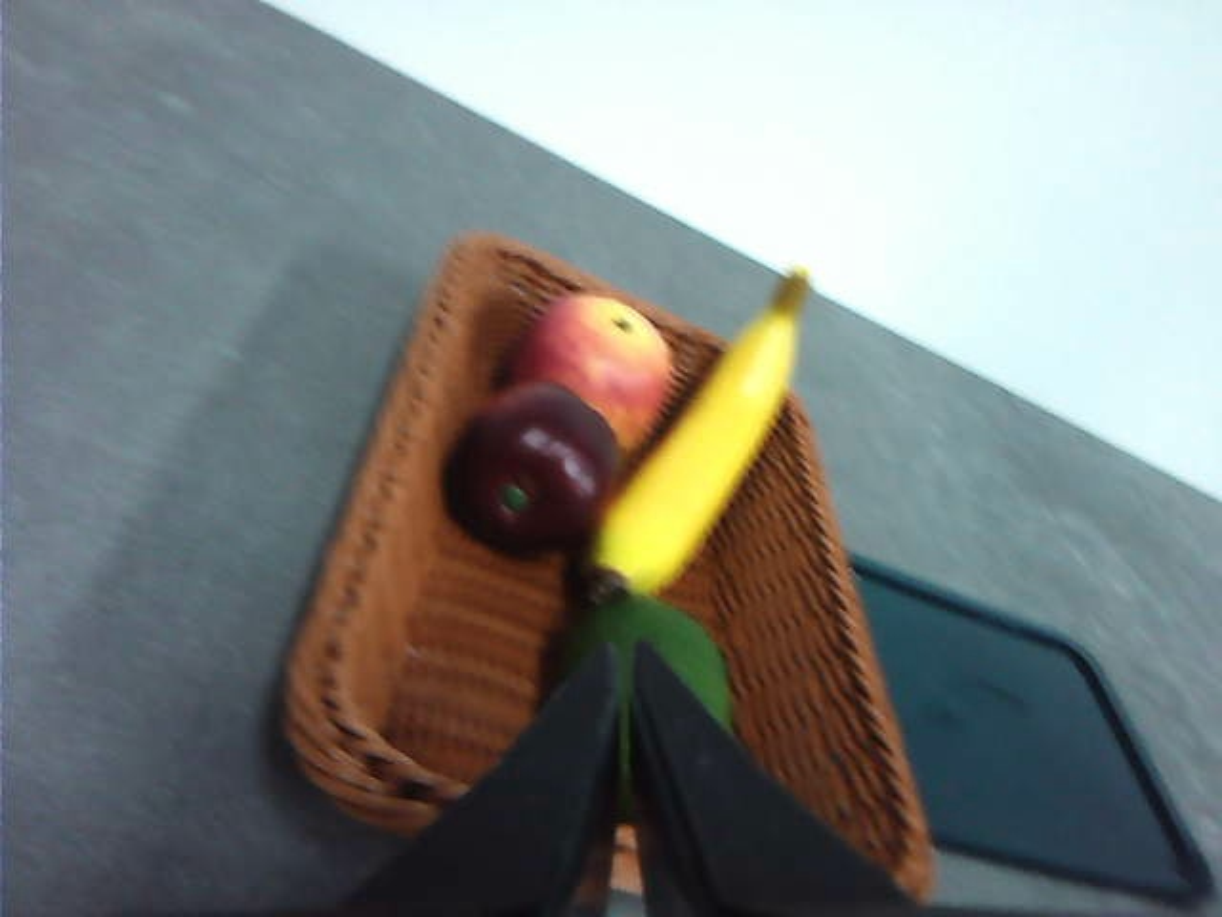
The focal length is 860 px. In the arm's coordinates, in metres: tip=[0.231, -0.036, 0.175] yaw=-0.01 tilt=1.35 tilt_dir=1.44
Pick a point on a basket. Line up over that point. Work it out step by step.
Basket: at (373, 652)
Going straight down, the gripper lands: below the picture
Error right in the picture ≈ -0.022 m
Error up in the picture ≈ 0.086 m
Picture right, in the arm's axes = (cos(yaw), sin(yaw)) = (cos(-0.01), sin(-0.01)) = (1.000, -0.010)
Picture up, in the arm's axes = (-sin(yaw), cos(yaw)) = (0.010, 1.000)
Move = error right * picture right + error up * picture up = -0.022 * (1.000, -0.010) + 0.086 * (0.010, 1.000) = (-0.021, 0.086) m
New position = tip + move = (0.231, -0.036) + (-0.021, 0.086) = (0.210, 0.050) m
Length of the move = sqrt((-0.021)^2 + 0.086^2) = 0.089 m
Already lined up (within 0.02 m)? 0.089 >= 0.02, so no
